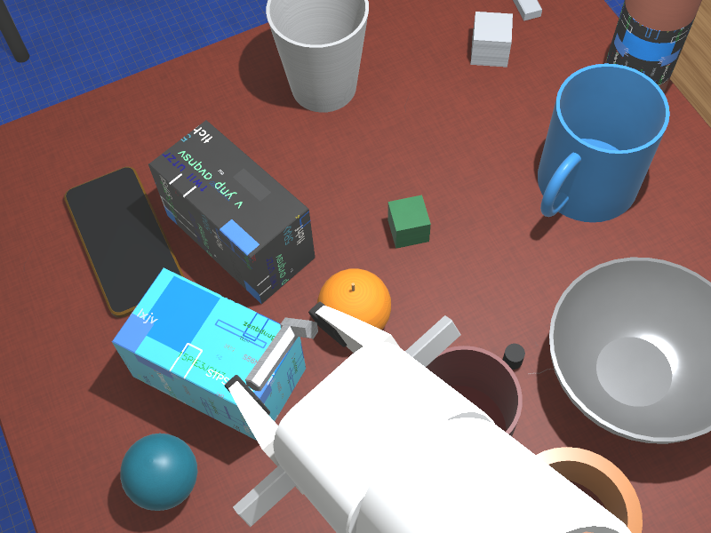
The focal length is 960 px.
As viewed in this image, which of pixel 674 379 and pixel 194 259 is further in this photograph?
pixel 194 259

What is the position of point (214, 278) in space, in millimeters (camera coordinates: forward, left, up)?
(827, 121, -10)

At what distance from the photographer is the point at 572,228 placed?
2.761ft

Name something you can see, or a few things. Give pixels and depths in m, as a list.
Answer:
- cap (514, 355): 0.768 m
- bowl (636, 349): 0.782 m
- mug (605, 123): 0.856 m
- cube (409, 221): 0.814 m

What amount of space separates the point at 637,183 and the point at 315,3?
1.081ft

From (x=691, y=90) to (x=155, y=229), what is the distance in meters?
0.913

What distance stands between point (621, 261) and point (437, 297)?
0.154 meters

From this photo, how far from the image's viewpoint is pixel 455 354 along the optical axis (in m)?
0.714

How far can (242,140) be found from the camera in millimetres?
895

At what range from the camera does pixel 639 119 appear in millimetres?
823

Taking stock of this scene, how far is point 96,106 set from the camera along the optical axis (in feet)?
3.011

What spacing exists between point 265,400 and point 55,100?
125.5 cm

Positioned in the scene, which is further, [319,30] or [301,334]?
[319,30]

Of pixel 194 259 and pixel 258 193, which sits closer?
pixel 258 193

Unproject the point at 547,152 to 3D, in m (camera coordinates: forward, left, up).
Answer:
(0.816, -0.164, 0.097)

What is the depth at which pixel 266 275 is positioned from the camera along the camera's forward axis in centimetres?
78.3

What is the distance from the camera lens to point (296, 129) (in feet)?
2.951

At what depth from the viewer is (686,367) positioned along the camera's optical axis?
30.35 inches
